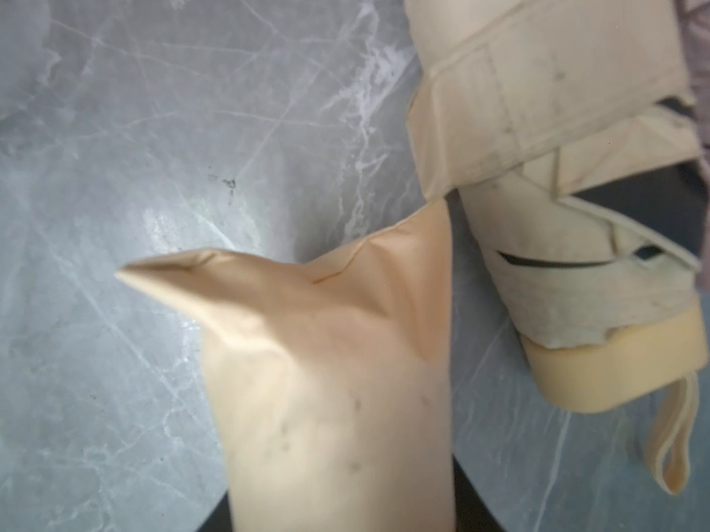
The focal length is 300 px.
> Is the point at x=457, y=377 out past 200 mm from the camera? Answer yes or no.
no
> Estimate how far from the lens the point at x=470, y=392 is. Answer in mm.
120
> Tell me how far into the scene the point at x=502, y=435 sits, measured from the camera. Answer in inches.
4.8
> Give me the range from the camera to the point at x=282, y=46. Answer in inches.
4.0
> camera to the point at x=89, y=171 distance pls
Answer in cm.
10.1
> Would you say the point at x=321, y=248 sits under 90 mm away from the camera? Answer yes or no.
no
